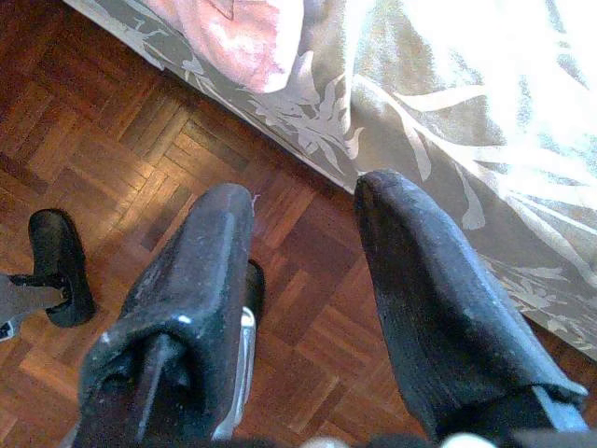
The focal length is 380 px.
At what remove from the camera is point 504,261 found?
354 mm

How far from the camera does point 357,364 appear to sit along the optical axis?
702 millimetres

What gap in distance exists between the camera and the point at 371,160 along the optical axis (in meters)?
0.317

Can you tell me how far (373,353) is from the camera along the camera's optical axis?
2.300 feet

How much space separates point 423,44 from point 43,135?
664 mm

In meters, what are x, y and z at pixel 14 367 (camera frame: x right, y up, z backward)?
(-0.510, -0.271, -0.674)

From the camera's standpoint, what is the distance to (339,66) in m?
0.252

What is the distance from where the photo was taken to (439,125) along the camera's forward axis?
0.846 ft

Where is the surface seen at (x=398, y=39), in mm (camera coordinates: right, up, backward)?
(65, 113, -236)

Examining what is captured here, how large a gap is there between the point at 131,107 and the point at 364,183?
0.654 meters

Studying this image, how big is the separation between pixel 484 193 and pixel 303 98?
6.14 inches

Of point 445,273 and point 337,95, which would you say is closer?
point 445,273

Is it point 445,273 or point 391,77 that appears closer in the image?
point 445,273

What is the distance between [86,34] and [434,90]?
63.1 cm

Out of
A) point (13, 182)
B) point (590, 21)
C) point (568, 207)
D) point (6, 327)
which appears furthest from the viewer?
point (13, 182)

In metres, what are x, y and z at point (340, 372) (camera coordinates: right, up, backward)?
(0.085, -0.293, -0.702)

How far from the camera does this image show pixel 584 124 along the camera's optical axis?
240 mm

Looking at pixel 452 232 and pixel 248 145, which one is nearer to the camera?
pixel 452 232

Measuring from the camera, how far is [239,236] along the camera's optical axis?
7.2cm

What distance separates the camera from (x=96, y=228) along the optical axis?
0.661 m

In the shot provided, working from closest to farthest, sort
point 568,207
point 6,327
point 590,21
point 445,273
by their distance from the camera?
point 445,273 < point 590,21 < point 568,207 < point 6,327

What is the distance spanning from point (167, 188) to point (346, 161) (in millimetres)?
411

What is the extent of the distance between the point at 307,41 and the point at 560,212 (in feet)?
0.711
